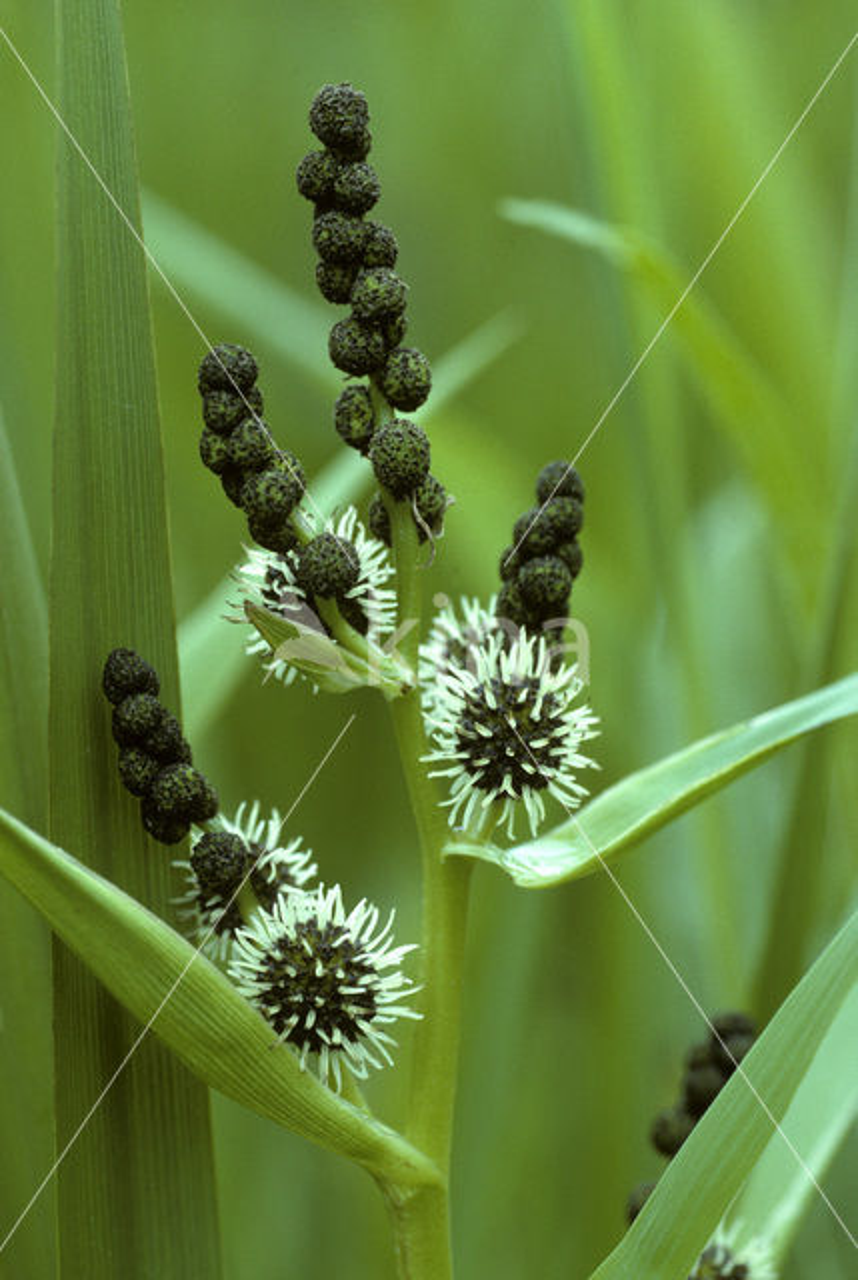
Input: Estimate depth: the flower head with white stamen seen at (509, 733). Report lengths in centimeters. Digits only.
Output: 23.9
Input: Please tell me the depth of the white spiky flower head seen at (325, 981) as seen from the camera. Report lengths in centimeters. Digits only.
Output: 23.2
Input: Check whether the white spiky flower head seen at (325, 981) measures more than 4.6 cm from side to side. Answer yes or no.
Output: No
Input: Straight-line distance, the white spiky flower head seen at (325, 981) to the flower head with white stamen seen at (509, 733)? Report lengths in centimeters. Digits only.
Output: 3.4
